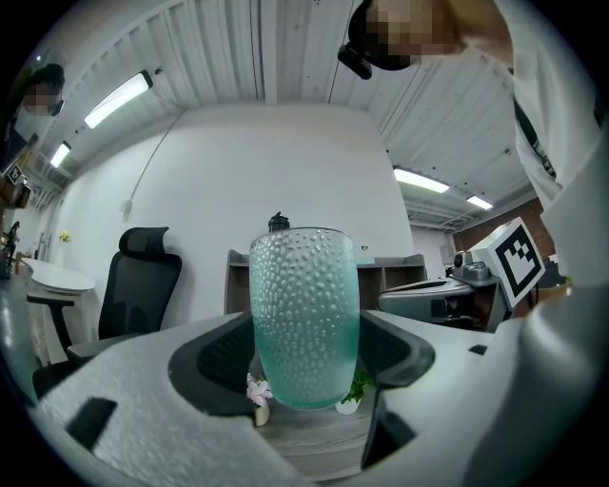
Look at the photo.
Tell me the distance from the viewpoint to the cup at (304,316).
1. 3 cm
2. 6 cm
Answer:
2. 6 cm
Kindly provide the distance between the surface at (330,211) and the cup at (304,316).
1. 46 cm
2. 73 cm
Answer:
2. 73 cm
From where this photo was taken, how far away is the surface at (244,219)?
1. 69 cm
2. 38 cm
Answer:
1. 69 cm
